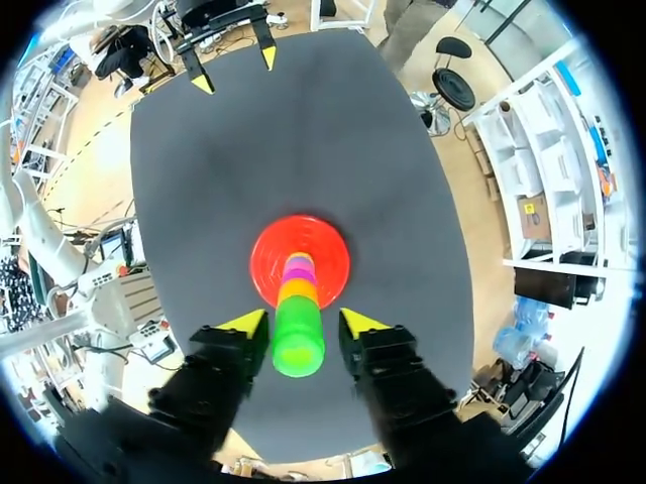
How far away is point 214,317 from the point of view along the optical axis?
370 millimetres

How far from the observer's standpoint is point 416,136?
379 millimetres

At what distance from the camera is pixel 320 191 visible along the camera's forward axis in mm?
377

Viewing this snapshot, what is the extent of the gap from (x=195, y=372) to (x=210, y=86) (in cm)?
32.6

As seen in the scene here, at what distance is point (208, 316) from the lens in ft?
1.21

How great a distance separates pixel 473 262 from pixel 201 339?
1.56m

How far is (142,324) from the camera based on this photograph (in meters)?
0.44

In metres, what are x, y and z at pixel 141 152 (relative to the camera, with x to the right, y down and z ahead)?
(-0.411, -0.202, 0.368)

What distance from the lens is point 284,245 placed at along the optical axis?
35.0 cm

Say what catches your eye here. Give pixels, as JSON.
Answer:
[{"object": "green cylinder", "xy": [299, 338]}]

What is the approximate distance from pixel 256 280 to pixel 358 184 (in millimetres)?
250

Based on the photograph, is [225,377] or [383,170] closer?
[225,377]

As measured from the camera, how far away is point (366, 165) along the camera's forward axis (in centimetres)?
37.8

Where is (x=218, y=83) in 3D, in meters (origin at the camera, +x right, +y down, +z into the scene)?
(-0.217, -0.360, 0.373)

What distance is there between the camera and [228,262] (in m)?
0.37

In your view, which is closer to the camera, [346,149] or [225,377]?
[225,377]

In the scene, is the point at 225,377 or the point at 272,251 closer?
the point at 225,377

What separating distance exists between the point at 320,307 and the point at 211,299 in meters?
0.21
